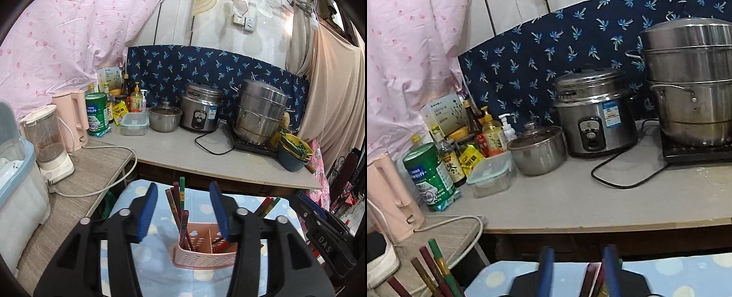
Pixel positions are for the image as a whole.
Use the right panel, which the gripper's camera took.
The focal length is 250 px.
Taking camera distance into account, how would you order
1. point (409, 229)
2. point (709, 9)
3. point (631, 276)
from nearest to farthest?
point (631, 276) → point (409, 229) → point (709, 9)

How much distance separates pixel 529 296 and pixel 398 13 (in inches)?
44.11

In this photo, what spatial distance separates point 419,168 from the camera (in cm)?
72.8

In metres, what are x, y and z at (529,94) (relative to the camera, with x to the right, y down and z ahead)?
(-0.089, -0.242, 1.118)

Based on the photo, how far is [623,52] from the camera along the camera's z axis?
34.53 inches

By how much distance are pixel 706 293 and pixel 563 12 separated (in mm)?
980

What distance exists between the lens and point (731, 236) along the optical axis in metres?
0.478

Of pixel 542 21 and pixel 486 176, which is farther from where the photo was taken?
pixel 542 21

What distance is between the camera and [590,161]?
0.796 metres

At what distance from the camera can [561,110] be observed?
784 mm

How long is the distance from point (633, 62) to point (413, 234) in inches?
36.74

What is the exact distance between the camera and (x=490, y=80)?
3.736ft

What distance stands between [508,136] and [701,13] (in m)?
0.914

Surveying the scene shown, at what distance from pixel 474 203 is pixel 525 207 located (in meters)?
0.207

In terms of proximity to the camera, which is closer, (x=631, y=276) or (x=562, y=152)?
(x=631, y=276)

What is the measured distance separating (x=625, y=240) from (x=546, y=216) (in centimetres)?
19.2

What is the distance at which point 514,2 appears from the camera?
1.040 metres

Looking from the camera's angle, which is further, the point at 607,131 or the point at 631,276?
the point at 607,131

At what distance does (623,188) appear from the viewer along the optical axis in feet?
1.921

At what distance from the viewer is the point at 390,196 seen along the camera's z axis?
59.7cm

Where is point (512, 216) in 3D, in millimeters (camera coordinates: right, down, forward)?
(-96, 169, 622)

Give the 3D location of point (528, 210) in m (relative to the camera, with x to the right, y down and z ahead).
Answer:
(-0.054, 0.154, 0.622)

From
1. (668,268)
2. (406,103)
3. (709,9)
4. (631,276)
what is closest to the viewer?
(631,276)
